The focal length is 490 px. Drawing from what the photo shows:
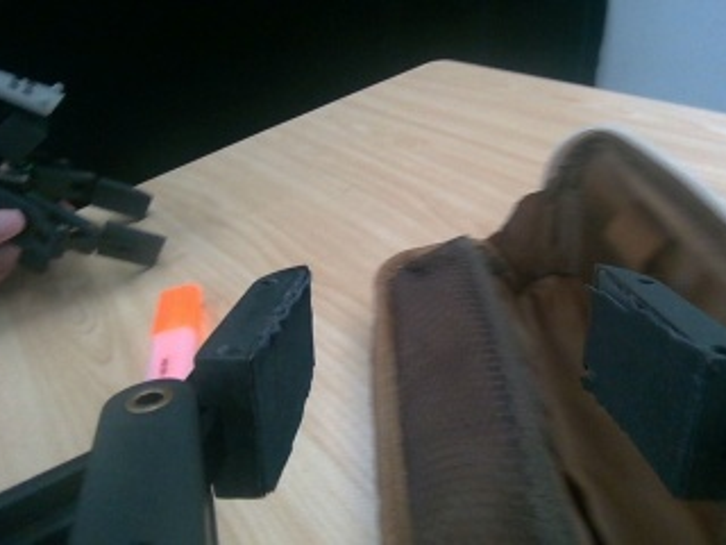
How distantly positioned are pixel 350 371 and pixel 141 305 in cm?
16.3

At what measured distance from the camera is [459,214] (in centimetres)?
35.5

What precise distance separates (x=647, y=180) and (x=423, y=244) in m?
0.18

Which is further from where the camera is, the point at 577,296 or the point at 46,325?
the point at 46,325

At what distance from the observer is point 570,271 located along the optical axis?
255mm

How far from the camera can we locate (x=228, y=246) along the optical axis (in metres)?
0.38

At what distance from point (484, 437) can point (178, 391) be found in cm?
12.4

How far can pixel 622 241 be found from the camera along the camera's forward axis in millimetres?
175

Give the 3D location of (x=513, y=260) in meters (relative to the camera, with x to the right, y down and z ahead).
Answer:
(0.081, -0.007, 0.257)

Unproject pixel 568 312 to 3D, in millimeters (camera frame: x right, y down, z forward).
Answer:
(106, 20, 245)

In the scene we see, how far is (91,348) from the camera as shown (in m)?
0.32

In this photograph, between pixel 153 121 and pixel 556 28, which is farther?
pixel 556 28

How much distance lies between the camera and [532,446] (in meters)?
0.16

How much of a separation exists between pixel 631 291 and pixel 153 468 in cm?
7.8

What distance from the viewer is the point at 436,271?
0.750 ft

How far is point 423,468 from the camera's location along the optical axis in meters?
0.17

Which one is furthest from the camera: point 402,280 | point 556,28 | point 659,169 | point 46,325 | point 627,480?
point 556,28

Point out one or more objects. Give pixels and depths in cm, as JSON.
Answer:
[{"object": "open case", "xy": [563, 375], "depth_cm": 22.3}]
